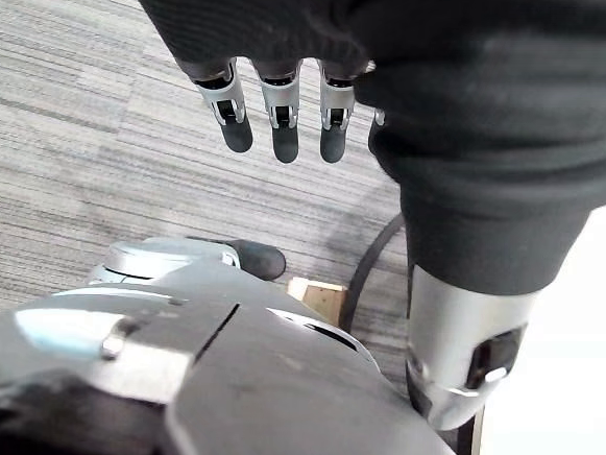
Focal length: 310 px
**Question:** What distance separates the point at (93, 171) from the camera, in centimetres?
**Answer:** It's about 54.5 centimetres away.

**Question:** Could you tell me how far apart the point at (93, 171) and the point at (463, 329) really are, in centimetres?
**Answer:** About 62.1 centimetres, straight-line.

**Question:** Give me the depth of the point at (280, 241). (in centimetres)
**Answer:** Depth: 56.3 centimetres.

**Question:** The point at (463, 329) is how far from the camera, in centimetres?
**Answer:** 6.9 centimetres from the camera.

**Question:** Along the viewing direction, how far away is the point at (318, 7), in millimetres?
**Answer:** 66 millimetres or so.

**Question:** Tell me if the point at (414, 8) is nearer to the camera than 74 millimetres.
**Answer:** Yes.

